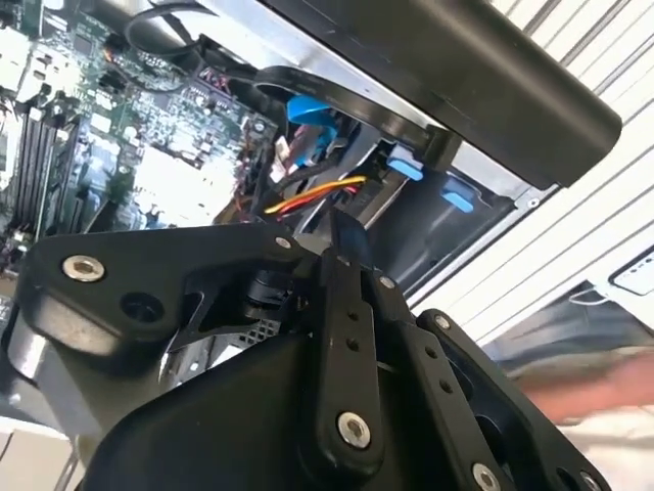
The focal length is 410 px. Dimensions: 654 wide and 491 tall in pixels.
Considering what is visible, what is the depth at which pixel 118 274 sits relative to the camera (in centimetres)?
7.3

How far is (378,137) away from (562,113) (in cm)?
7.1

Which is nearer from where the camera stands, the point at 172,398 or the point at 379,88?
the point at 172,398

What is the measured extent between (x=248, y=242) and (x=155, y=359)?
0.040 metres

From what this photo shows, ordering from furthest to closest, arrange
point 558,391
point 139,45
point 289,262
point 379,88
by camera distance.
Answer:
point 558,391, point 139,45, point 379,88, point 289,262

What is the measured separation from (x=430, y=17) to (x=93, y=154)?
0.311 metres

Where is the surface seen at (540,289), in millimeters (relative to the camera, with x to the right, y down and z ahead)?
(250, 53, 469)

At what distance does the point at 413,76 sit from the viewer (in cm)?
14.3

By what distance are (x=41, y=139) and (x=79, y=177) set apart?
46mm

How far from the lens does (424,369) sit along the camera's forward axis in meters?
0.084

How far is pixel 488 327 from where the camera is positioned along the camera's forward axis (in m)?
0.519

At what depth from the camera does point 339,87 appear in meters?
0.132

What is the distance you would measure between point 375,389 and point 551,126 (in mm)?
134

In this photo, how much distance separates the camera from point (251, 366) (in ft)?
0.245

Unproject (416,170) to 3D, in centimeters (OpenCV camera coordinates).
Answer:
(4.0, -3.3, 17.7)

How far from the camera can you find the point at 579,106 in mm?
154

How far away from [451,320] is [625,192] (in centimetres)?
36.3

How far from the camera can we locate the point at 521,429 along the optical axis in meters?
0.089

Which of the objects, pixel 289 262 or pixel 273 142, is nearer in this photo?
pixel 289 262

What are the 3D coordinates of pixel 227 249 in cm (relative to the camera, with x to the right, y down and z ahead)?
(-2.4, 0.1, 9.6)

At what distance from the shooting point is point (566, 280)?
18.06 inches

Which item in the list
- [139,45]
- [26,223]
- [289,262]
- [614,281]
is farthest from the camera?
[614,281]

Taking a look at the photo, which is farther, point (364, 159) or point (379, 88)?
point (364, 159)
